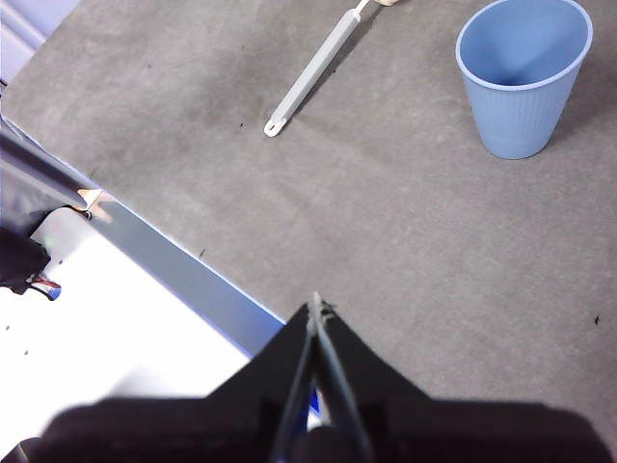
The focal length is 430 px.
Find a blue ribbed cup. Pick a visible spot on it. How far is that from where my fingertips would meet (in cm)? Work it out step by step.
Where the fingertips would meet: at (315, 314), depth ≈ 13.4 cm
Blue ribbed cup: at (522, 48), depth ≈ 33.0 cm
Ahead = object depth - fingertip depth = 33.0 - 13.4 = 19.6 cm
Right of the fingertips ≈ 15.6 cm
Down from the fingertips ≈ -16.3 cm
Total distance = √(ahead² + right² + down²) = √(19.6² + 15.6² + (-16.3)²) = 29.9 cm
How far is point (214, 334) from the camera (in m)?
0.44
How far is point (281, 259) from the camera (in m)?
0.41
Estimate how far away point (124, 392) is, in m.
0.42
